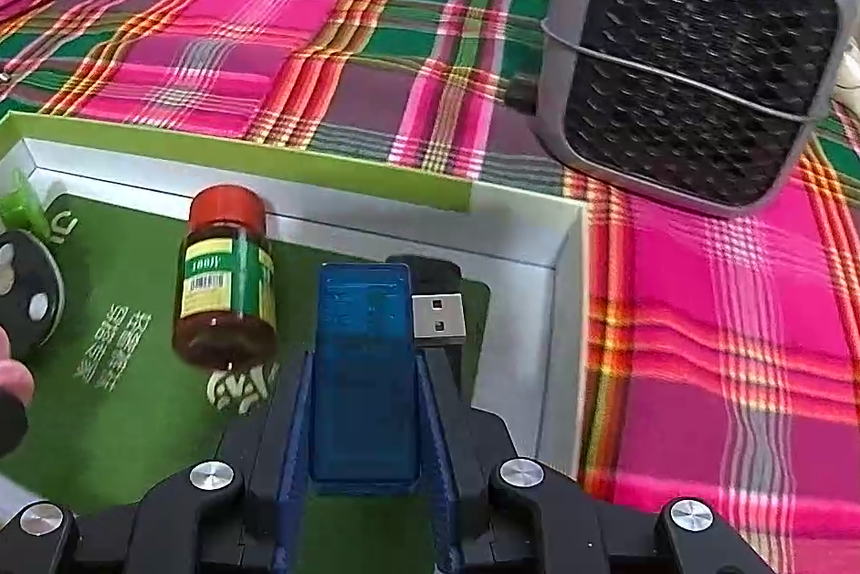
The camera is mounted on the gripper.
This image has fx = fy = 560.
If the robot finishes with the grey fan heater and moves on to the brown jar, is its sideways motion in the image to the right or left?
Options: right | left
left
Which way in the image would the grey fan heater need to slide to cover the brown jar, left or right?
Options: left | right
left
